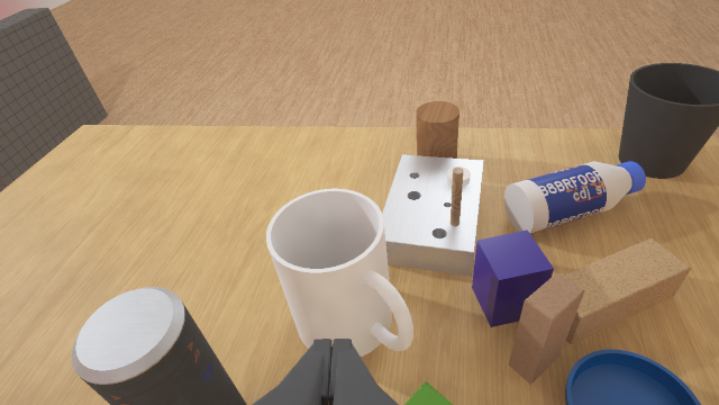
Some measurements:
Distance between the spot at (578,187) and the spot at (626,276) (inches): 3.7
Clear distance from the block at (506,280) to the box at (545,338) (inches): 0.7
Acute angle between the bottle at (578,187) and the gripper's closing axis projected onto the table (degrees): 15
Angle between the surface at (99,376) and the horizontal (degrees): 44
